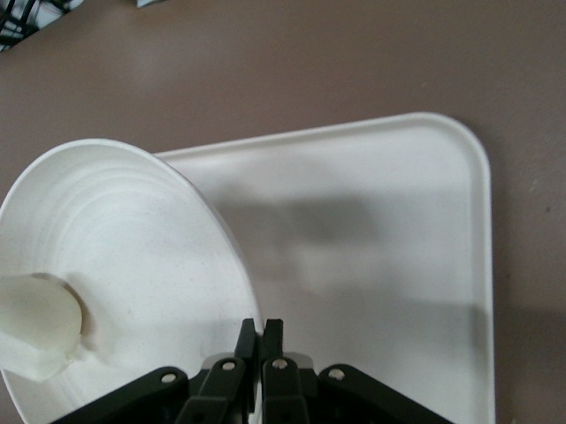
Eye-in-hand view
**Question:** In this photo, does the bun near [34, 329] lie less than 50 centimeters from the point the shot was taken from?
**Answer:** Yes.

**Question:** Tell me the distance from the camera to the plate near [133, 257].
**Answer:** 20.5 centimeters.

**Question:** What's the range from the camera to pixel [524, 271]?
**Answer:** 16.4 centimeters.

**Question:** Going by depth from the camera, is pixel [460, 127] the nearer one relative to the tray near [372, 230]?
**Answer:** Yes.

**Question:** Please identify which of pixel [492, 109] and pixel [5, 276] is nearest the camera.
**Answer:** Pixel [492, 109].

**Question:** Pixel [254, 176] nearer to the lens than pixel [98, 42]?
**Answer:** Yes.

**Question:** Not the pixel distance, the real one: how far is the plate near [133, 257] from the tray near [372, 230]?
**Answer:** 14.3 centimeters.

